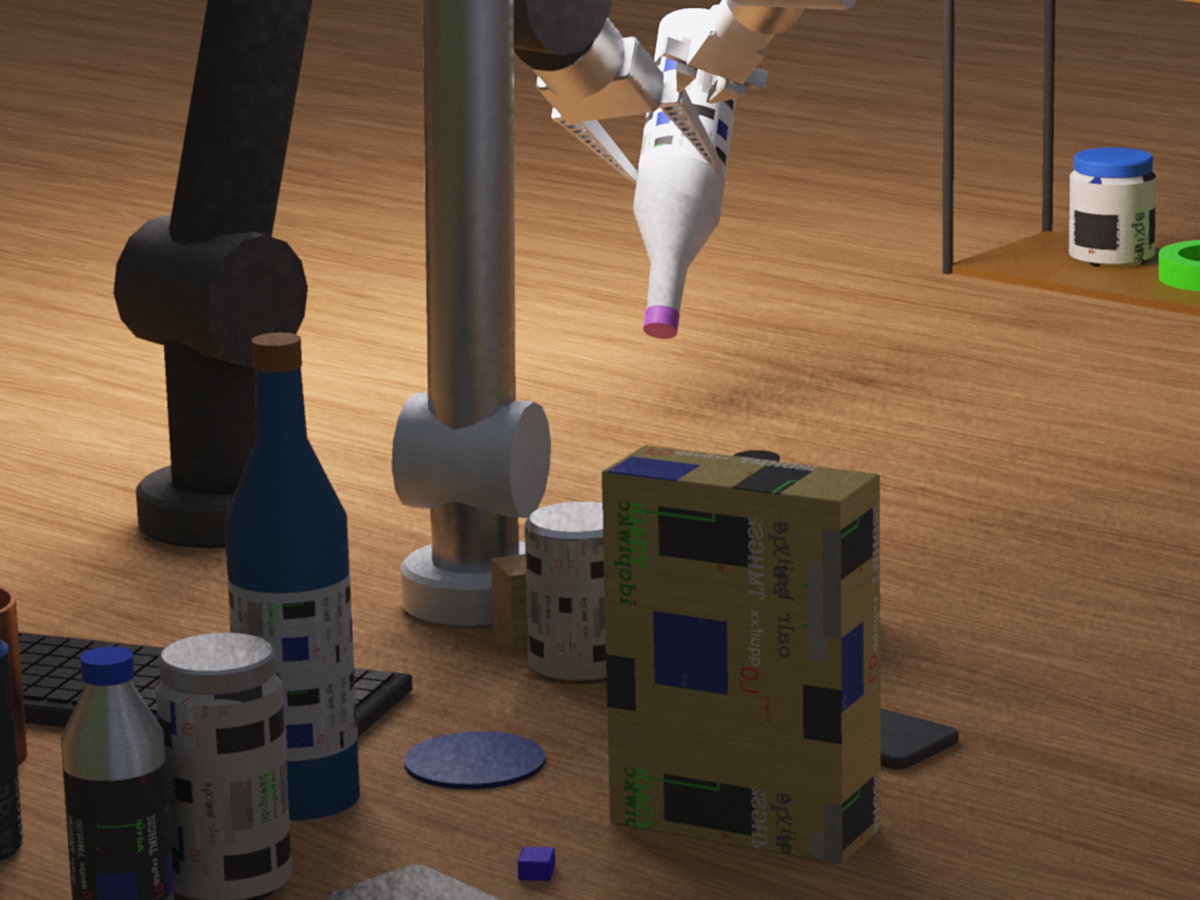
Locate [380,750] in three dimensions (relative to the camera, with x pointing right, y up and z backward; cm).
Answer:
(-14.4, -19.7, -239.2)

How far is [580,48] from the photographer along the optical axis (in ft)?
9.59

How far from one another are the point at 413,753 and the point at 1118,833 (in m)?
0.46

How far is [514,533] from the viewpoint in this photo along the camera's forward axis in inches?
103.68

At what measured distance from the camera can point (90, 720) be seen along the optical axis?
82.48 inches

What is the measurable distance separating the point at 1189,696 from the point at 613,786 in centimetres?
43.5

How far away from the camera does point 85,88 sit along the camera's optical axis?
4.57 metres

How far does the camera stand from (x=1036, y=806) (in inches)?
89.54

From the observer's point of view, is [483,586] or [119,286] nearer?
[483,586]

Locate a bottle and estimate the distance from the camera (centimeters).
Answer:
(296,584), 223.7 centimeters

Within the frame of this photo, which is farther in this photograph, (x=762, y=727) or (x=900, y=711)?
(x=900, y=711)

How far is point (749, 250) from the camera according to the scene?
3.67 m

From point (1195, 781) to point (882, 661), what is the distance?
293mm

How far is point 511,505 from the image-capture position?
8.505 feet

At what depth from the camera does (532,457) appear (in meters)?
2.62

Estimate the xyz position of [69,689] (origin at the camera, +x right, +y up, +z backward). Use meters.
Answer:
(-0.358, -0.162, -2.467)

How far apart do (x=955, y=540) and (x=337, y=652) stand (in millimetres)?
674

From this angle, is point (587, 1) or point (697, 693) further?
point (587, 1)

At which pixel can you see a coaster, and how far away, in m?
[475, 760], 2.360 m
